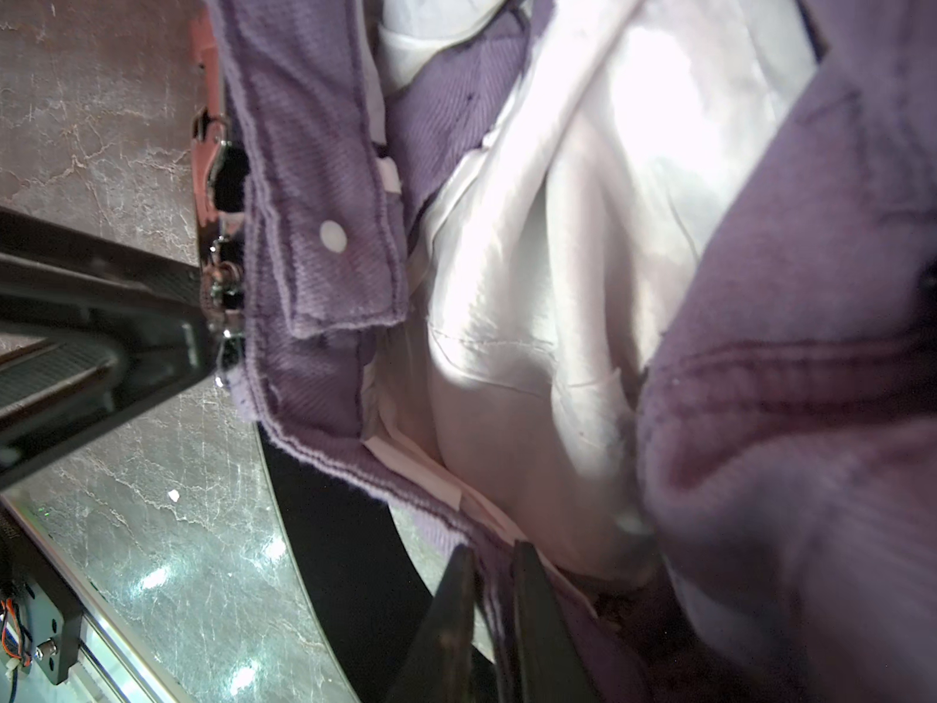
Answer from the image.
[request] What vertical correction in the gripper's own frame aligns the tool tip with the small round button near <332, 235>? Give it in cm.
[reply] up by 6.7 centimeters
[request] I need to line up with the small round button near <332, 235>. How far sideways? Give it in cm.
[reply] left by 4.1 centimeters
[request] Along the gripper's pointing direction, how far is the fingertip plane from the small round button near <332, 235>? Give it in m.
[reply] 0.037 meters
